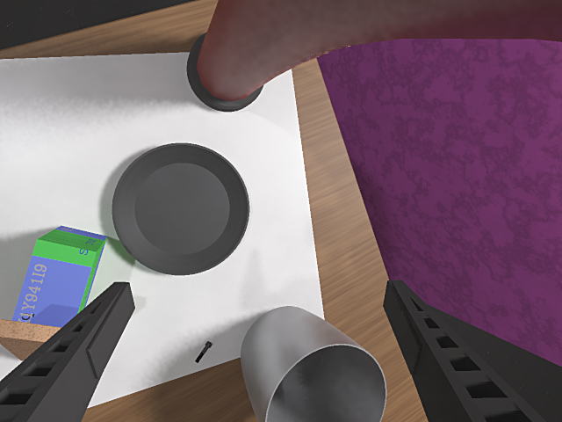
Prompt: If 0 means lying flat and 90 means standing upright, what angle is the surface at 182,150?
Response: ~35°

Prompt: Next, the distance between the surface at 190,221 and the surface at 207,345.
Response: ~157 millimeters

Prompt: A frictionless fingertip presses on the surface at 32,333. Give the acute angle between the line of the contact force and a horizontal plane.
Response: ~57°

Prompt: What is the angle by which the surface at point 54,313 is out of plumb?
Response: ~90°

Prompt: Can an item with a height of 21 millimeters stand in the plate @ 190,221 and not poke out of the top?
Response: no

